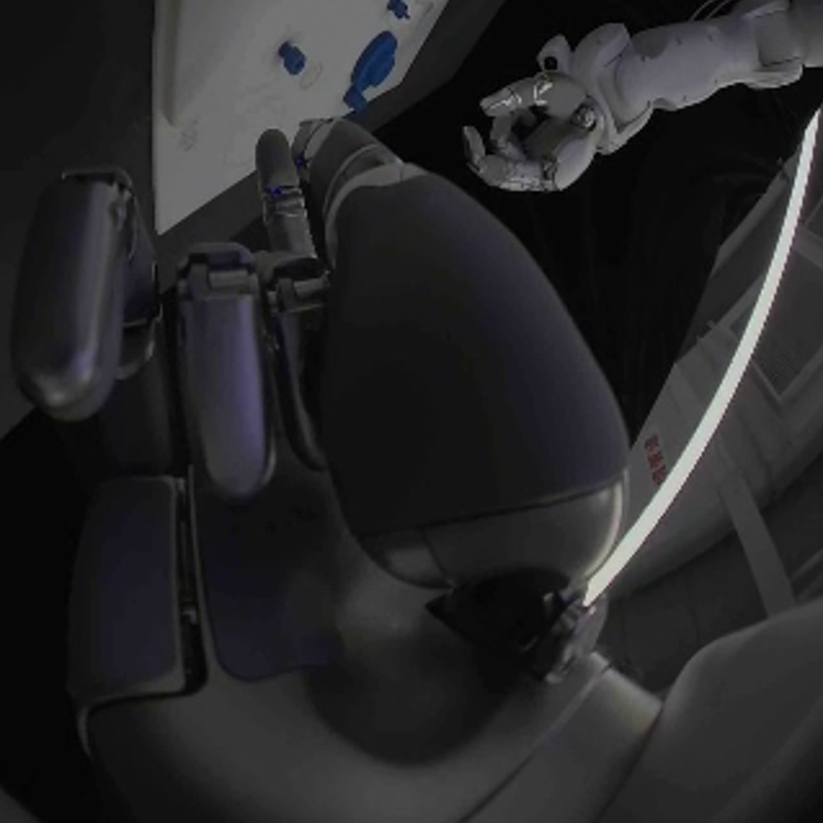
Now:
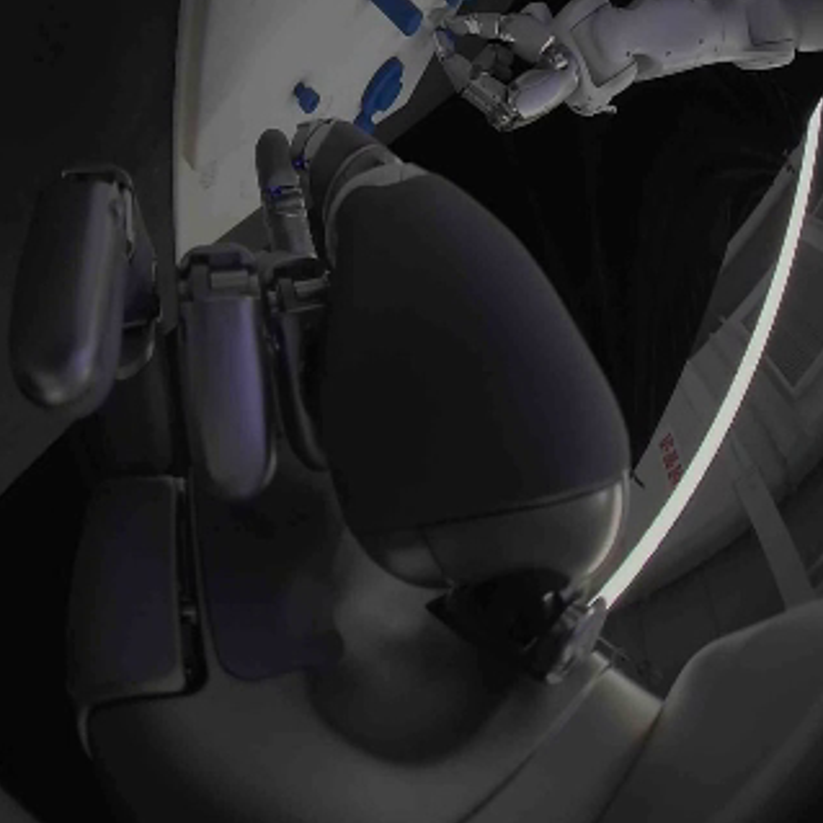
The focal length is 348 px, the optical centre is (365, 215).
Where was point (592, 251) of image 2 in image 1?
[584, 246]
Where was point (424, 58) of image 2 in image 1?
[419, 36]
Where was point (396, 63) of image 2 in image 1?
[388, 37]
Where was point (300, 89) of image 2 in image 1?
[285, 48]
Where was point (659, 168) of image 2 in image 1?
[654, 167]
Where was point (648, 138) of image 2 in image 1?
[644, 135]
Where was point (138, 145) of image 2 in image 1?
[114, 97]
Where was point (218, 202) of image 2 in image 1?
[199, 167]
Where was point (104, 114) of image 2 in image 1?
[79, 59]
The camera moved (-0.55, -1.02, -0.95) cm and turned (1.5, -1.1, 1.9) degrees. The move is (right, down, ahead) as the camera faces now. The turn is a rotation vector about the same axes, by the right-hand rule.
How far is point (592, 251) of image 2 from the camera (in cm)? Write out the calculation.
In image 1: (584, 246)
Lens distortion: too large to triangulate
Depth ≈ 89.2 cm
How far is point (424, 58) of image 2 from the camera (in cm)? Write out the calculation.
In image 1: (419, 36)
Lens distortion: too large to triangulate
Depth ≈ 43.1 cm
